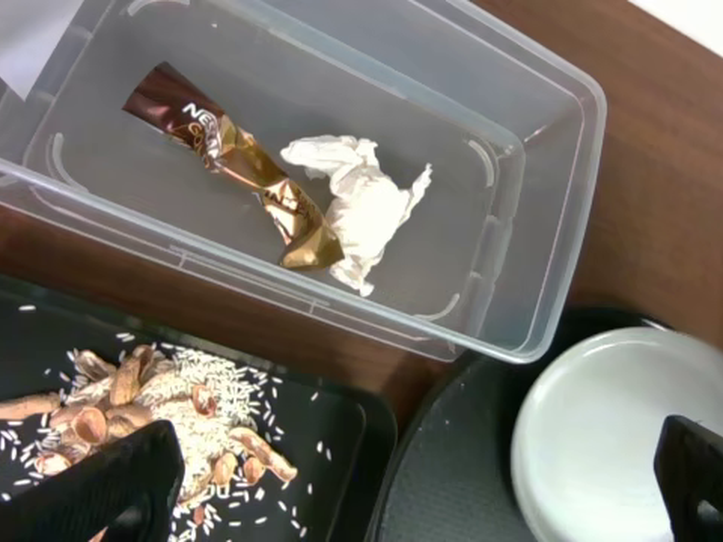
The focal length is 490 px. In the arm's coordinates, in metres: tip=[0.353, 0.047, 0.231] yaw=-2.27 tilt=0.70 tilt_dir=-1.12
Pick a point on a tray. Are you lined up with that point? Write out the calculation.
Tray: at (5, 344)
Going straight down, the gripper lands at: (299, 383)
Gap right in the image ≈ -0.159 m
Gap up in the image ≈ 0.022 m
Image right, in the arm's axes = (cos(yaw), sin(yaw)) = (cos(-2.27), sin(-2.27)) = (-0.644, -0.765)
Image up, in the arm's axes = (-sin(yaw), cos(yaw)) = (0.765, -0.644)
Move = gap right × image right + gap up × image up = -0.159 × (-0.644, -0.765) + 0.022 × (0.765, -0.644) = (0.119, 0.107) m
Target = tip + move = (0.353, 0.047) + (0.119, 0.107) = (0.472, 0.154) m
Distance to move = √(0.119² + 0.107²) = 0.160 m
Lined up (within 0.02 m)? 0.160 ≥ 0.02, so no
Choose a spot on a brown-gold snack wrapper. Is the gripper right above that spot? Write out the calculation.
Brown-gold snack wrapper: at (169, 104)
Going straight down, the gripper lands at: (299, 383)
Gap right in the image ≈ -0.084 m
Gap up in the image ≈ 0.156 m
Image right, in the arm's axes = (cos(yaw), sin(yaw)) = (cos(-2.27), sin(-2.27)) = (-0.644, -0.765)
Image up, in the arm's axes = (-sin(yaw), cos(yaw)) = (0.765, -0.644)
Move = gap right × image right + gap up × image up = -0.084 × (-0.644, -0.765) + 0.156 × (0.765, -0.644) = (0.173, -0.036) m
Target = tip + move = (0.353, 0.047) + (0.173, -0.036) = (0.526, 0.011) m
Distance to move = √(0.173² + (-0.036)²) = 0.177 m
Lined up (within 0.02 m)? 0.177 ≥ 0.02, so no
